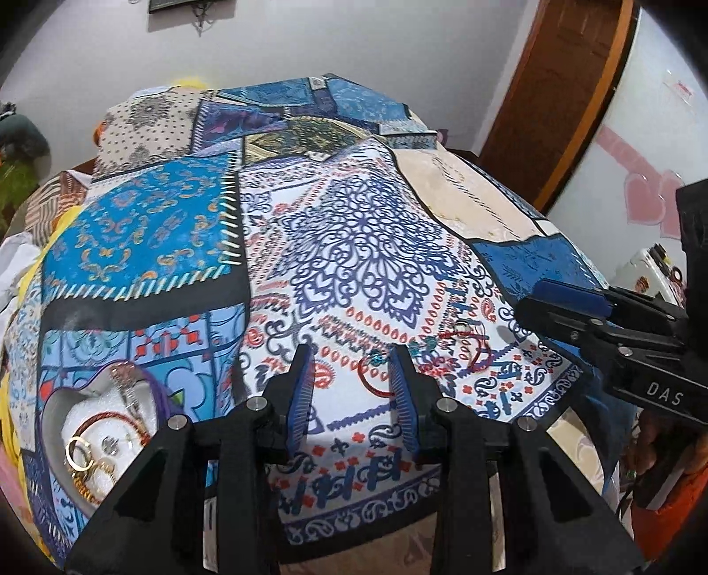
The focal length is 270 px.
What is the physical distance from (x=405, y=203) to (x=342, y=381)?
157 mm

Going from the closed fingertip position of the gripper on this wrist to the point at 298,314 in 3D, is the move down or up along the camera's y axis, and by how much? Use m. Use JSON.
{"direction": "up", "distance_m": 0.021}

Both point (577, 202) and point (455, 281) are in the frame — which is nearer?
point (455, 281)

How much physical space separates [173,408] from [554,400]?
0.648 ft

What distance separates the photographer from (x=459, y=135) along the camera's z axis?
1.796 metres

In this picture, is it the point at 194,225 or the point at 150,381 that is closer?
the point at 150,381

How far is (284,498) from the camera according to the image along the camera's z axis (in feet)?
0.249

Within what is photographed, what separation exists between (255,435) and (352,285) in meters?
0.095

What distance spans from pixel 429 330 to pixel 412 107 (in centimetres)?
181.4

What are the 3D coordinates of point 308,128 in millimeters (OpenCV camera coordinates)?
(-77, -257, 389)

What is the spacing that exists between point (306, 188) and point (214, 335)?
158 millimetres

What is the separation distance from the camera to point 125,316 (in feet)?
0.480

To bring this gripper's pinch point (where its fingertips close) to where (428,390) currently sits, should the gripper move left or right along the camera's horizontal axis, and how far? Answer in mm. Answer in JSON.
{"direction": "right", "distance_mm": 26}

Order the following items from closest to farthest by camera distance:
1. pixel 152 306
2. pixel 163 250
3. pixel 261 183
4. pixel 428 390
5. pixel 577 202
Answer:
1. pixel 428 390
2. pixel 152 306
3. pixel 163 250
4. pixel 261 183
5. pixel 577 202

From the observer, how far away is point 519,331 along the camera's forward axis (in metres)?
0.145

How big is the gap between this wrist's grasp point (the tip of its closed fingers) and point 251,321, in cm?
6.0

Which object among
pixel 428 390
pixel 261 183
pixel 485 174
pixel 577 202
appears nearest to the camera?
pixel 428 390

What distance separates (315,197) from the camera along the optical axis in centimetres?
21.5

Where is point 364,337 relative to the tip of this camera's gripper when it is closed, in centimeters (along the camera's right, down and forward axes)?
(0.5, -0.9, 0.1)

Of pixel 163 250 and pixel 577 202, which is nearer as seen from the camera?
pixel 163 250

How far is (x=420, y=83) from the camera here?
4.366 ft

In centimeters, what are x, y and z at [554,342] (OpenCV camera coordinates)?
(12.6, 3.6, 13.5)

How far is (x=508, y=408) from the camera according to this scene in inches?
4.14

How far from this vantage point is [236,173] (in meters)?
0.249

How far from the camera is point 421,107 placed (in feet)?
4.902

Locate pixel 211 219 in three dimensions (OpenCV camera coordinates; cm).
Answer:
(-12.4, -5.7, 20.7)

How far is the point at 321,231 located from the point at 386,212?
0.049 meters
